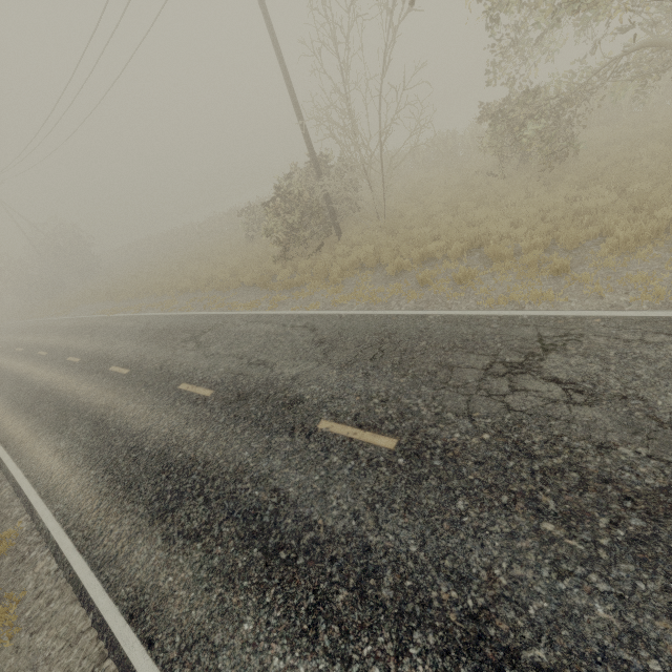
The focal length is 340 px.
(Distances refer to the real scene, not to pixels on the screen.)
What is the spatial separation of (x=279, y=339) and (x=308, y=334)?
2.87 ft

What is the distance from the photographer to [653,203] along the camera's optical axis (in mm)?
7887

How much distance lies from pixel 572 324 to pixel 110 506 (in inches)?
353

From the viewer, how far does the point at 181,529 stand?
5246 mm

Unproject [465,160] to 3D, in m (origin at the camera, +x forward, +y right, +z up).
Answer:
(18.78, 7.25, 9.83)

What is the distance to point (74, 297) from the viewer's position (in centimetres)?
3022

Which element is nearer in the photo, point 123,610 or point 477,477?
point 477,477

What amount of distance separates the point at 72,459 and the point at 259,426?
17.4 feet

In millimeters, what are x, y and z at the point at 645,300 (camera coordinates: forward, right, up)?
(5844, 5378, 612)

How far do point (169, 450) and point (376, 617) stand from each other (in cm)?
521

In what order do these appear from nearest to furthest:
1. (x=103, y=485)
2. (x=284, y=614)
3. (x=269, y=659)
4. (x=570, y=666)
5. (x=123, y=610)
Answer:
(x=570, y=666), (x=269, y=659), (x=284, y=614), (x=123, y=610), (x=103, y=485)

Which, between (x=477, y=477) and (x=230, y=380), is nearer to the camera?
(x=477, y=477)

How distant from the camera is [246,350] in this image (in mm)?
9367

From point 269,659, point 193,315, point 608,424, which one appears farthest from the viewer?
point 193,315

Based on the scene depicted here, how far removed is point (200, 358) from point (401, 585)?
8234 mm

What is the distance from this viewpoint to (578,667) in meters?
2.68

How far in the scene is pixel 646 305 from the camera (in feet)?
18.8

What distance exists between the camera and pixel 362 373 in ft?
21.9

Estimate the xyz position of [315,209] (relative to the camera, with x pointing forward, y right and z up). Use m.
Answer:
(14.60, -0.89, 5.50)

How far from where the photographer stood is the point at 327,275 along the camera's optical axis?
40.9 ft

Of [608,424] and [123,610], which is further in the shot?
[123,610]

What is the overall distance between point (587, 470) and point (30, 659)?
7.73 metres
